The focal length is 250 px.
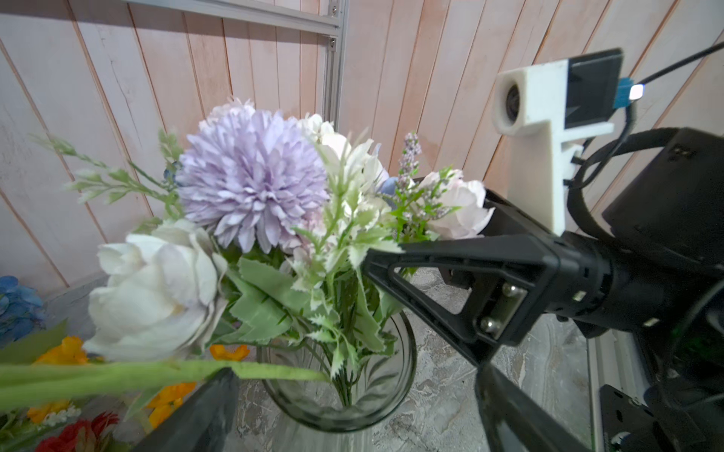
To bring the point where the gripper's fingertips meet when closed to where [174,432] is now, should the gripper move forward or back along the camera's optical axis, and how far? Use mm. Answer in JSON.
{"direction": "back", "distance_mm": 29}

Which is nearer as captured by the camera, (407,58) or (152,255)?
(152,255)

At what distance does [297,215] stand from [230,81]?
21.26 inches

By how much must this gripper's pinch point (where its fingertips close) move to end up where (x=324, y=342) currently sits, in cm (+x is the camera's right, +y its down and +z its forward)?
(-1.6, 0.6, 4.7)

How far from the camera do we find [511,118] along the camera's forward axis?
14.2 centimetres

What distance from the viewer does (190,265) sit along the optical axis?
99mm

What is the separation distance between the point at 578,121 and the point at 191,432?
19.6 centimetres

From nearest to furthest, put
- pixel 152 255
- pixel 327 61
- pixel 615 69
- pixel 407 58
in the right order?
pixel 152 255, pixel 615 69, pixel 407 58, pixel 327 61

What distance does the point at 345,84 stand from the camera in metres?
0.698

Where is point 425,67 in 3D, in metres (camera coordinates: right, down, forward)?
(0.161, -0.349, 0.570)

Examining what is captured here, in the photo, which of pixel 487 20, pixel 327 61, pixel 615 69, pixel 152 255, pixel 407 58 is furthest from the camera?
pixel 327 61

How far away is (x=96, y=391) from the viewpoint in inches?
2.66

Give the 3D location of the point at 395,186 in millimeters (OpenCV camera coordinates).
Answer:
(24, -25, 148)

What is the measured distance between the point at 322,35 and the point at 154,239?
2.301 ft

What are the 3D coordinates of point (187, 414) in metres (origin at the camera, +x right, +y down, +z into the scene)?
(-0.047, 0.047, 0.071)

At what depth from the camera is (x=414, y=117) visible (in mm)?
625

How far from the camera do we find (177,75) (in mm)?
439

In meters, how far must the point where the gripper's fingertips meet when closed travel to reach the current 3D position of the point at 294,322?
0.053

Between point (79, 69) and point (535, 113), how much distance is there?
544 mm

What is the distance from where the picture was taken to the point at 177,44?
423 millimetres

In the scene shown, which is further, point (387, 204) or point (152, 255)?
point (387, 204)

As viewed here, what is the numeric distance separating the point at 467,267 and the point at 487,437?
2.32 inches

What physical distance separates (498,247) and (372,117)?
2.136 ft

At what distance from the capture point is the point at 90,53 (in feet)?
1.156

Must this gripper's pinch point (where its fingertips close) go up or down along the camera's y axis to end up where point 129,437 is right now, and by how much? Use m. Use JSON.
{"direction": "down", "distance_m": 0.156}

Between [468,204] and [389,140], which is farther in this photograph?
[389,140]

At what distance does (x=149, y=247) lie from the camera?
9.8 centimetres
